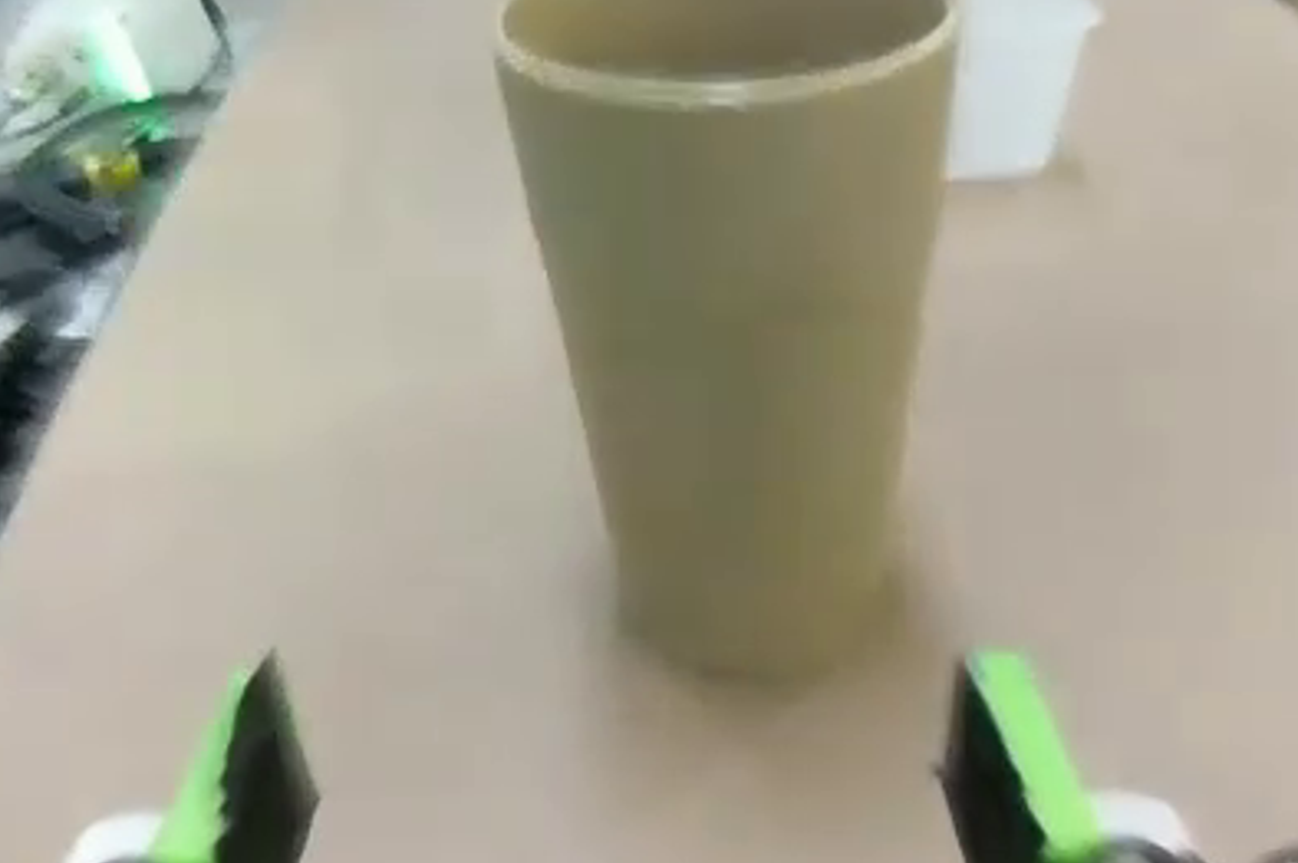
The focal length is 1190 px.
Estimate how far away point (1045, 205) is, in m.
0.440
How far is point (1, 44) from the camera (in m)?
3.399
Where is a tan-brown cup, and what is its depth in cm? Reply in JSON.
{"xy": [723, 103], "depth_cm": 18.2}
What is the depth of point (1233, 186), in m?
0.441
